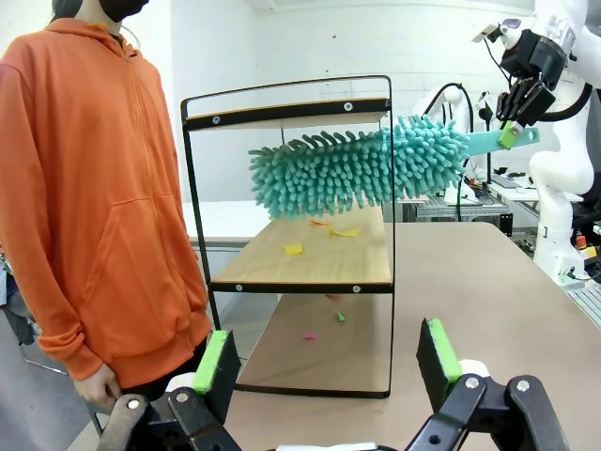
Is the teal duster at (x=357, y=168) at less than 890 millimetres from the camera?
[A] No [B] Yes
B

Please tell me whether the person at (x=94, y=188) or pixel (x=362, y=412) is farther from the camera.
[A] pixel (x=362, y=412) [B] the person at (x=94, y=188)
B

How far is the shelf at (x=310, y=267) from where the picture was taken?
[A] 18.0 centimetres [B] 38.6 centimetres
B

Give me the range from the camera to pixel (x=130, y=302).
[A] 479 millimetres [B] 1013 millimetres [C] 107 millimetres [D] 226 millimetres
A

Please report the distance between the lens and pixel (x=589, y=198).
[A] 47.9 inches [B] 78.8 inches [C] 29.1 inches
B

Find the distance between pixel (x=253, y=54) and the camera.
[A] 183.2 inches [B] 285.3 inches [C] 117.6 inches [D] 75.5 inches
C

